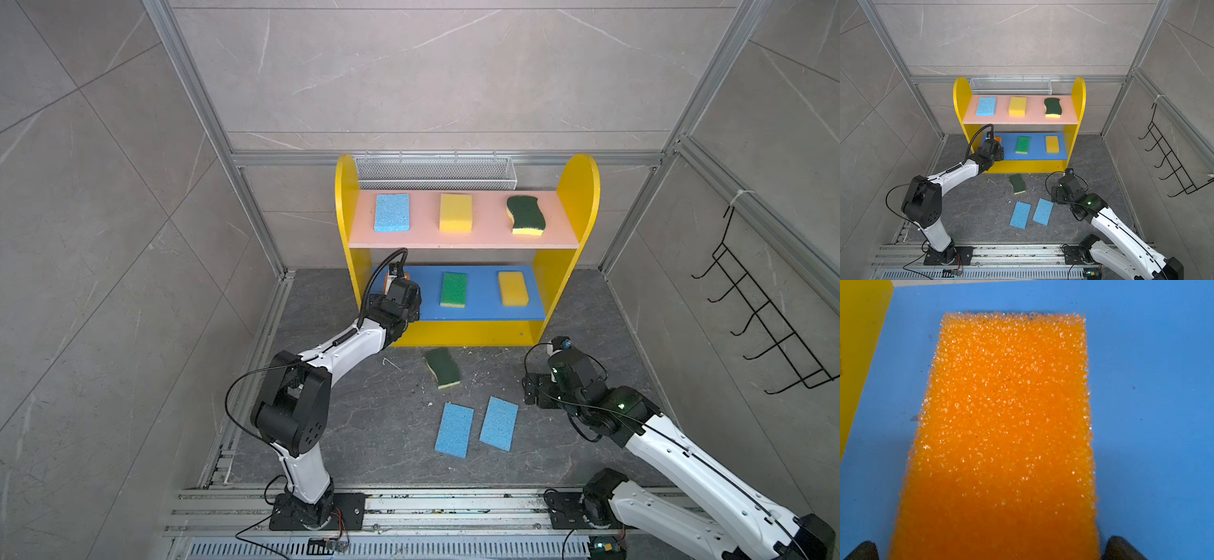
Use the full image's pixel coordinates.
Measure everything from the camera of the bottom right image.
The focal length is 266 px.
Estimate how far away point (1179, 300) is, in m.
0.15
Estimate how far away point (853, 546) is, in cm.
10.9
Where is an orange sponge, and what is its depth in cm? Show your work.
Position in the image: (1001, 448)
Edge pixels: (911, 449), (1093, 479)
Apparent span = √((1093 - 911)² + (479 - 449)²) = 184 px
Real span ≈ 6.9 cm
Depth = focal length · real span / apparent span = 266 · 6.9 / 184 = 10.0 cm
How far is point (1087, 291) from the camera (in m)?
0.16
